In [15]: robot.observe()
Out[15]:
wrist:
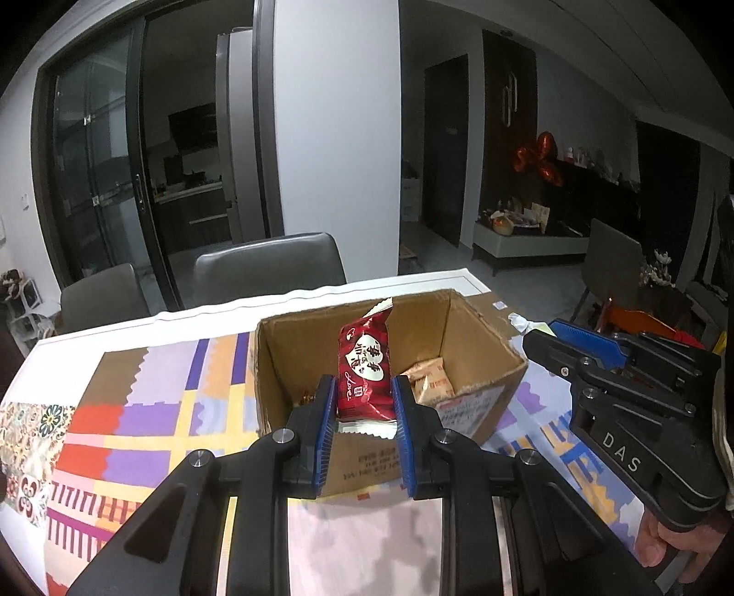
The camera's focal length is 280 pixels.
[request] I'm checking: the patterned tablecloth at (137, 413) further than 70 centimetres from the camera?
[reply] No
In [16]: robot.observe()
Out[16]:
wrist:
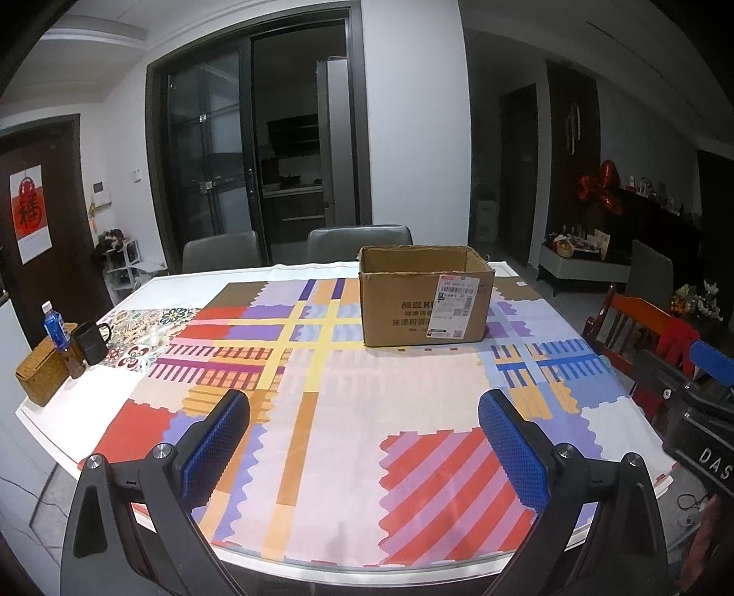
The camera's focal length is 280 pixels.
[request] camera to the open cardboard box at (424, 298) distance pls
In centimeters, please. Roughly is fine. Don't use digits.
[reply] Forty-seven centimetres
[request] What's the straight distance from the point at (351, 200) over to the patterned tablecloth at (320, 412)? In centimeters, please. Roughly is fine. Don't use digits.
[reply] One hundred fifty-four centimetres
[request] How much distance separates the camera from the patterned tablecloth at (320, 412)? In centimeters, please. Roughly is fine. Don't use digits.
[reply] Forty centimetres
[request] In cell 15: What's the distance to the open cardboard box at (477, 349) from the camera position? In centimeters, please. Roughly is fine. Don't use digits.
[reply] Thirty centimetres
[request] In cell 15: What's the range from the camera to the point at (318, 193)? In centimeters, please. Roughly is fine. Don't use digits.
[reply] One hundred twenty-five centimetres
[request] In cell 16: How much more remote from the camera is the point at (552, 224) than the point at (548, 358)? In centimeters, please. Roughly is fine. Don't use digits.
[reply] One hundred seventy-five centimetres
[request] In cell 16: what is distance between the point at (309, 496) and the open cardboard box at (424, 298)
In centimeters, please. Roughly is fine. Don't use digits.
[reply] Thirty-five centimetres
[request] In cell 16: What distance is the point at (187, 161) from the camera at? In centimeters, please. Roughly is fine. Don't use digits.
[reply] One hundred fifty-one centimetres
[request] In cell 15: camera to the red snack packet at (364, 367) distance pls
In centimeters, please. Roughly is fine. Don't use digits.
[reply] Eleven centimetres
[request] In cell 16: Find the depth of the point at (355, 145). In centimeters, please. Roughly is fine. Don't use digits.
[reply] One hundred forty-five centimetres
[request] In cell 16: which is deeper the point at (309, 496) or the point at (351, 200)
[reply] The point at (351, 200)
